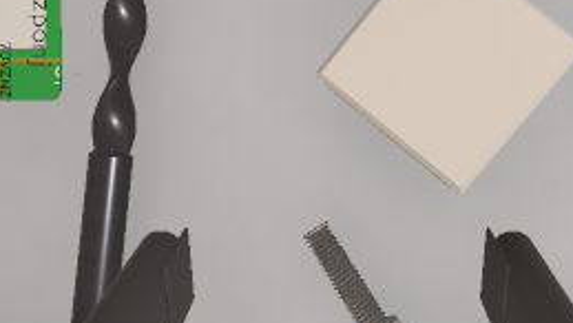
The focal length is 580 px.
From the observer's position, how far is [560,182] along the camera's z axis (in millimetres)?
146

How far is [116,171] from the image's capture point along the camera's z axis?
0.159 m

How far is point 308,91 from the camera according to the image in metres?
0.159

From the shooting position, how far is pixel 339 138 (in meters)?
0.157

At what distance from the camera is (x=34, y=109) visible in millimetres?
174
